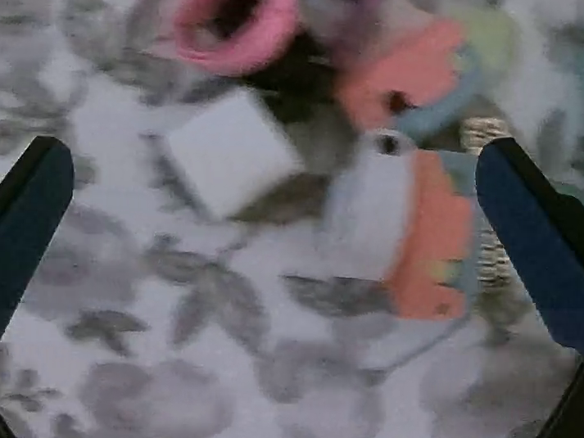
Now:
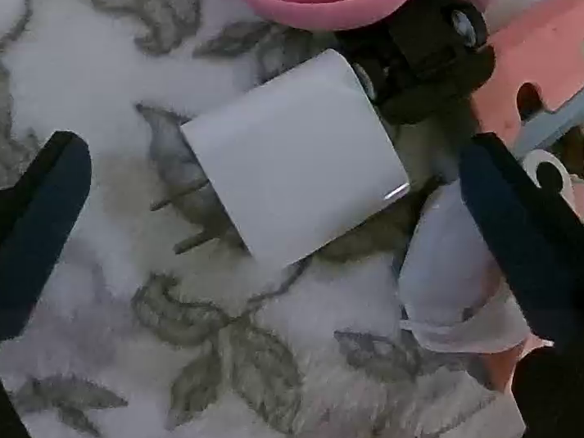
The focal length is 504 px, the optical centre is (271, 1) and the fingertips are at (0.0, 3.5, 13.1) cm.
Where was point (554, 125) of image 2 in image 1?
[433, 118]
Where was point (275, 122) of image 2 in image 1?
[206, 130]
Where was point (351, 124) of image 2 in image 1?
[250, 131]
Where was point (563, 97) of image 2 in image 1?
[433, 98]
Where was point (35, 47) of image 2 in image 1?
[84, 108]
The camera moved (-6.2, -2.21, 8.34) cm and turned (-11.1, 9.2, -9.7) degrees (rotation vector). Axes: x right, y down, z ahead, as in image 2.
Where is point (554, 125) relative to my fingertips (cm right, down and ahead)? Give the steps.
Match in image 1: (433, 118)
Lens distortion: too large to triangulate
Depth by eye ≈ 13.7 cm
Right of the camera ≈ 8.9 cm
Down from the camera ≈ 3.9 cm
Offset = (right, down, depth) - fingertips = (8.9, 3.9, 13.7) - (0.0, 3.5, 13.1) = (8.9, 0.4, 0.6) cm
Would the fingertips close on that exact spot? no
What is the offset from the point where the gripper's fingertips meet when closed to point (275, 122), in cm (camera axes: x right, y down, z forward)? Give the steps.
Match in image 1: (206, 130)
Lens distortion: small
With the camera's turn undone = (206, 130) rotated by (11.1, -9.2, 9.7) degrees = (111, 13)
Shift in x = 111 - 275 = -164 px
Pixels from centre = 111 - 271 = -160 px
Depth = (focal length × move right - pixels from centre × move ahead) / shift = (504 × (-6.2) - (-160) × 8.34) / (-164) = (-3124.8 - (-1334.4)) / (-164) = -1790.4 / (-164) = 10.9 cm
Right of the camera = (x - centre x) × depth / focal length = (275 - 271) × 10.9 / 504 = 0.1 cm
Down from the camera = (y - centre y) × depth / focal length = (122 - 1) × 10.9 / 504 = 2.6 cm
Offset = (right, down, depth) - fingertips = (0.1, 2.6, 10.9) - (0.0, 3.5, 13.1) = (0.1, -0.9, -2.2) cm
Would the fingertips close on that exact spot? maybe
